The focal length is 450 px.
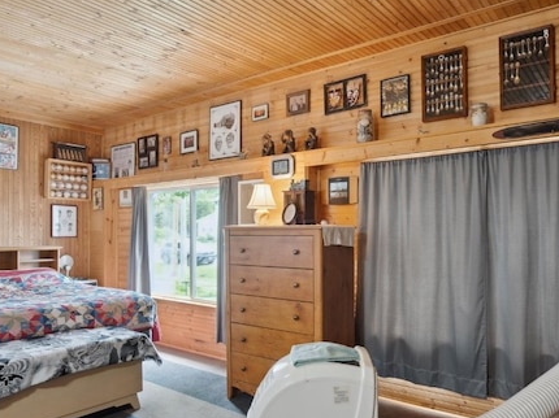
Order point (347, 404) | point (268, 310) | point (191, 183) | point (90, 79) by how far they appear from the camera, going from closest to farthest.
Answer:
1. point (347, 404)
2. point (268, 310)
3. point (90, 79)
4. point (191, 183)

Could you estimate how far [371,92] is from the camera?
12.3 ft

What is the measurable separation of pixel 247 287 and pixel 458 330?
1.59 m

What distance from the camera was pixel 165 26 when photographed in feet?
10.9

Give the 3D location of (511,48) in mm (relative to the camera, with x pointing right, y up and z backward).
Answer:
(1576, 1085, -3083)

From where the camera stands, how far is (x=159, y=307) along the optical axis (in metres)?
5.53

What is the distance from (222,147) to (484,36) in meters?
2.67

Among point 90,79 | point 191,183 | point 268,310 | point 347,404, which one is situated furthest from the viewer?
point 191,183

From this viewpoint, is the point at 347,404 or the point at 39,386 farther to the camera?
the point at 39,386

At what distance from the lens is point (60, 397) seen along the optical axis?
296 centimetres

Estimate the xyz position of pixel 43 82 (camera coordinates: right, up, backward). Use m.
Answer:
(-2.27, 1.21, -4.47)

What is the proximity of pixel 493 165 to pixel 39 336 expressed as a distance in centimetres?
350

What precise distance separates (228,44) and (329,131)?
1.10 meters

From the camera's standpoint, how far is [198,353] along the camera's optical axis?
499 centimetres

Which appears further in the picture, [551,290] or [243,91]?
[243,91]

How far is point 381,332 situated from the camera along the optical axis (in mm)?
3479

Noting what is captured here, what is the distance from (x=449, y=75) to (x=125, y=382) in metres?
3.30

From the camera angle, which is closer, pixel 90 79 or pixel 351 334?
pixel 351 334

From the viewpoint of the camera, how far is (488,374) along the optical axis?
118 inches

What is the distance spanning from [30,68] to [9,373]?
270 centimetres

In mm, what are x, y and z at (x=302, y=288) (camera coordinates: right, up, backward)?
(166, -579, -3213)

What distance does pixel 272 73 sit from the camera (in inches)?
165

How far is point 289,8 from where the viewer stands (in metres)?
3.05
